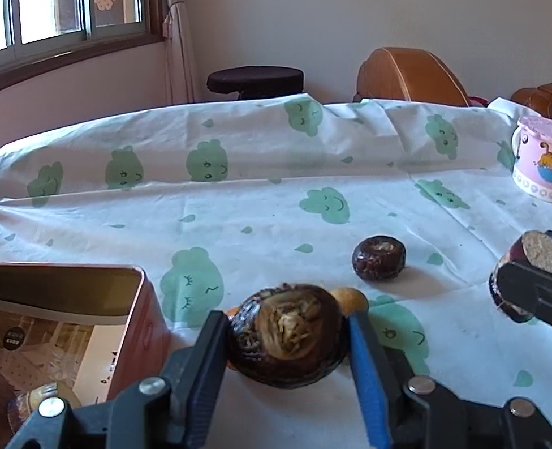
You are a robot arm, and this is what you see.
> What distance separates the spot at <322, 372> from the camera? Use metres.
Roughly 0.10 metres.
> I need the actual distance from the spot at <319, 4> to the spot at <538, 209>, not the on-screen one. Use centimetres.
Roughly 225 centimetres.
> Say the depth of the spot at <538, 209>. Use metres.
Roughly 0.31 metres.
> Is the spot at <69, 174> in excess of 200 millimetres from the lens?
Yes.
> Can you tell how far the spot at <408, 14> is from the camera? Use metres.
Roughly 1.93 metres.
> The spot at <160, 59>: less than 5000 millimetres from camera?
Yes.
